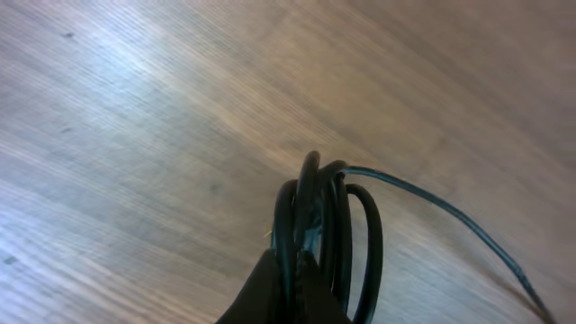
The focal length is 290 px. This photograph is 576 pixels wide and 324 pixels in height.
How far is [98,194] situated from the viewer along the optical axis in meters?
0.193

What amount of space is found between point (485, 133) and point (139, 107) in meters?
0.287

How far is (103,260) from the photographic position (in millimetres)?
195

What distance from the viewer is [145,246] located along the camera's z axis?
20.1cm

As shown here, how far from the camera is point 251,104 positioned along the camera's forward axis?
0.214 meters

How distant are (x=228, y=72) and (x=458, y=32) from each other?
20.2cm

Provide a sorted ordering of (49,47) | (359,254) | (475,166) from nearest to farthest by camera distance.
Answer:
(49,47), (359,254), (475,166)

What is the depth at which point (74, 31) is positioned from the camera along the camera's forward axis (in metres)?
0.186

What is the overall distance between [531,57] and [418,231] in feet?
0.646

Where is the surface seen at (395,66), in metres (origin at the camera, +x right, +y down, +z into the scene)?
(0.088, -0.080, 0.239)

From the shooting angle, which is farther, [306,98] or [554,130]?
[554,130]

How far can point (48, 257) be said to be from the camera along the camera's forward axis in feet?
0.616

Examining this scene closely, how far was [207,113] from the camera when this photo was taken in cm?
20.7

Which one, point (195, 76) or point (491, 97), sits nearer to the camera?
point (195, 76)

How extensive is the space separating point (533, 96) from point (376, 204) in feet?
0.620

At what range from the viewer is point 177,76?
7.93 inches

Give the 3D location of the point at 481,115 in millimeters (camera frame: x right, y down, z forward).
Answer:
(173, -43, 260)

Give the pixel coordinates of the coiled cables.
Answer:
[328,224]
